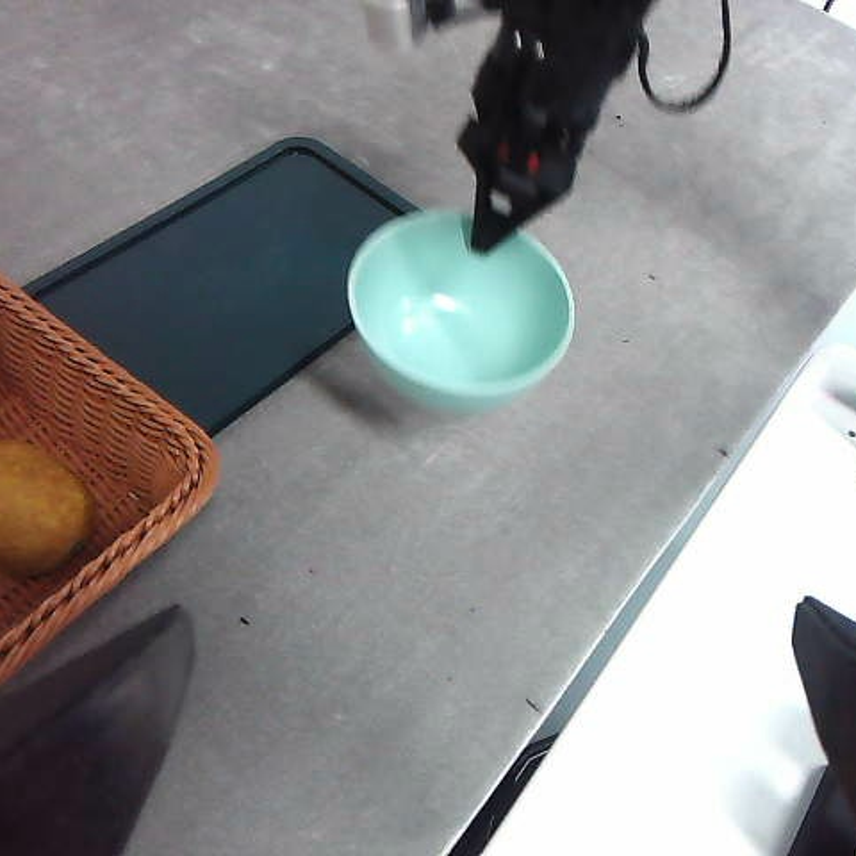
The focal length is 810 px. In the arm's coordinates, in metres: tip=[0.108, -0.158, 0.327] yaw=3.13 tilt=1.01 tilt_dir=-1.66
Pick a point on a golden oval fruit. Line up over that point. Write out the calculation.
Golden oval fruit: pixel (16, 507)
Spot straight below the gripper: below the image
Gap right in the image ≈ -0.199 m
Gap up in the image ≈ 0.153 m
Image right, in the arm's axes = (cos(yaw), sin(yaw)) = (cos(3.13), sin(3.13)) = (-1.000, 0.012)
Image up, in the arm's axes = (-sin(yaw), cos(yaw)) = (-0.012, -1.000)
Move = gap right · image right + gap up · image up = -0.199 · (-1.000, 0.012) + 0.153 · (-0.012, -1.000) = (0.197, -0.155) m
Target = tip + move = (0.108, -0.158) + (0.197, -0.155) = (0.305, -0.313) m
Length of the move = √(0.197² + (-0.155)²) = 0.251 m
Already lined up (within 0.02 m)? 0.251 ≥ 0.02, so no
